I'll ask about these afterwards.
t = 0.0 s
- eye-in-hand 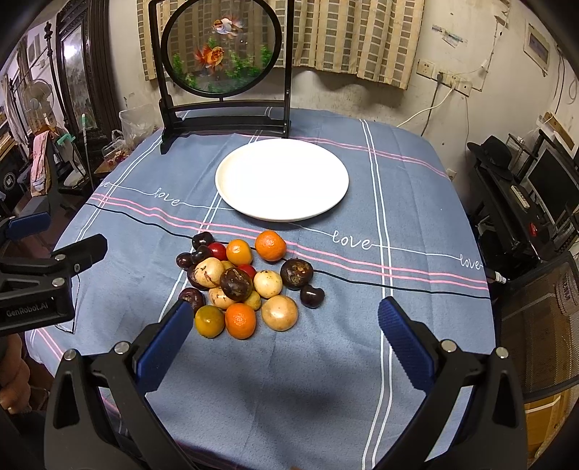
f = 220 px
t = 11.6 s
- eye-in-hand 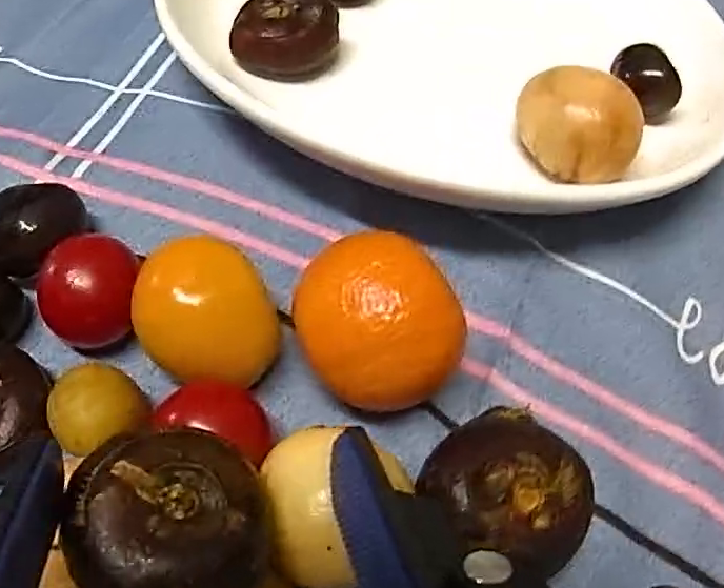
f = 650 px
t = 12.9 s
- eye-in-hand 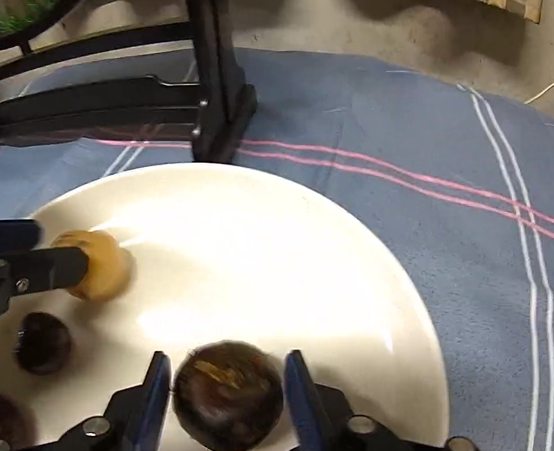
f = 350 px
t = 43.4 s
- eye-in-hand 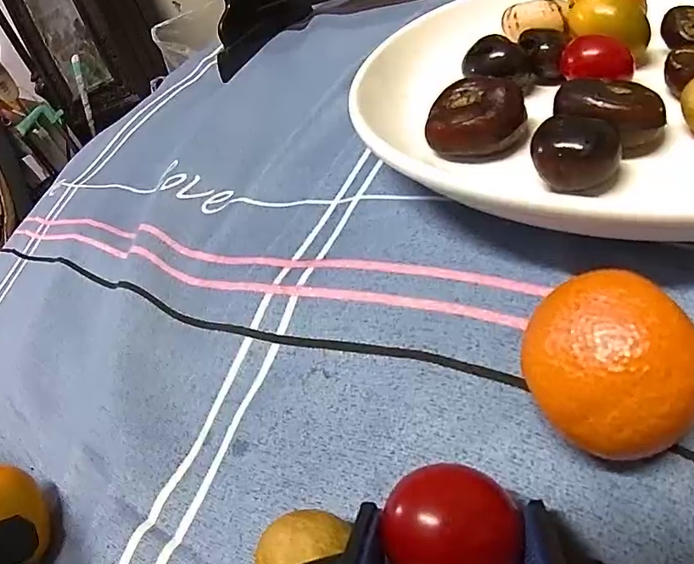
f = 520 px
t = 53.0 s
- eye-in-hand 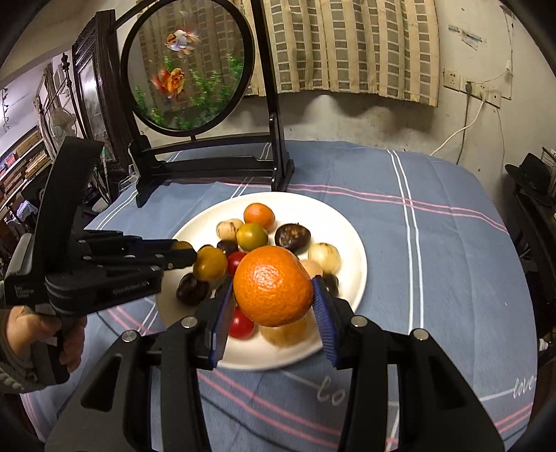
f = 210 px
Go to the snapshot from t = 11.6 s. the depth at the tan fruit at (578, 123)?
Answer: The camera is 19.6 centimetres from the tan fruit at (578, 123).
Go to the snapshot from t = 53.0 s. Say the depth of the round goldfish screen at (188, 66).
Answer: It's roughly 26.8 centimetres from the lens.
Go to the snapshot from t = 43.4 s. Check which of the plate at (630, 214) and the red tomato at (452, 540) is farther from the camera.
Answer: the plate
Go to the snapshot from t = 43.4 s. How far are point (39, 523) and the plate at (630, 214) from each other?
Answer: It's about 22.9 centimetres.
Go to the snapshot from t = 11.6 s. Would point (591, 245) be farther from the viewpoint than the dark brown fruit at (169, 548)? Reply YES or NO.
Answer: YES
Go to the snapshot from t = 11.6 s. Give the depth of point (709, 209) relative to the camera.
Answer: Roughly 22.2 centimetres.
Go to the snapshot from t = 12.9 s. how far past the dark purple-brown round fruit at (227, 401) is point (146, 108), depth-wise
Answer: 13.7 centimetres more distance.
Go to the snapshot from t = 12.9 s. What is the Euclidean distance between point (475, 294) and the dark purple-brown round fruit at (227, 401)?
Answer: About 13.5 centimetres, straight-line.
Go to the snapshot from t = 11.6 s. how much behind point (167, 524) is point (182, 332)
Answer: Point (182, 332) is 5.1 centimetres farther back.
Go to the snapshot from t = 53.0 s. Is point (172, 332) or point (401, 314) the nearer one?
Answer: Looks like point (172, 332).
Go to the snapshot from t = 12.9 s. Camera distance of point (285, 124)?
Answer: About 26.6 centimetres from the camera.
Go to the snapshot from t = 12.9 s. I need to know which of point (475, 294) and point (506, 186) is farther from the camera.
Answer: Point (506, 186) is further.
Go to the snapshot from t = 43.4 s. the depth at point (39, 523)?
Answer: Roughly 16.5 centimetres.
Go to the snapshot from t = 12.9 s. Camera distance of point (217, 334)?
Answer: Approximately 15.1 centimetres.
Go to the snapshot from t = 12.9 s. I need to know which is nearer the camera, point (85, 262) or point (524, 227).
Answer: That's point (85, 262).
